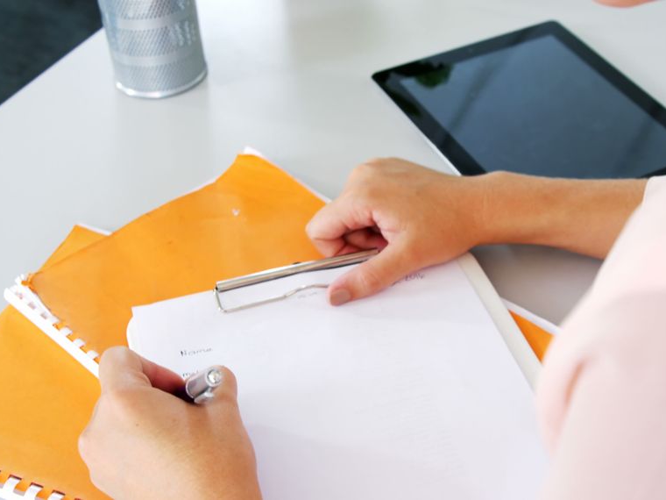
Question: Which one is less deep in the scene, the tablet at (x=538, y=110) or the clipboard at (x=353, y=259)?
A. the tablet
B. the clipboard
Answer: B. the clipboard

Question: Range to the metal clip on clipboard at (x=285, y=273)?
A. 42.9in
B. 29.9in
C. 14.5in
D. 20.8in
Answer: B. 29.9in

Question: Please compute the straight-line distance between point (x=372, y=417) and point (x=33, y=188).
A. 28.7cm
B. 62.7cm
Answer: A. 28.7cm

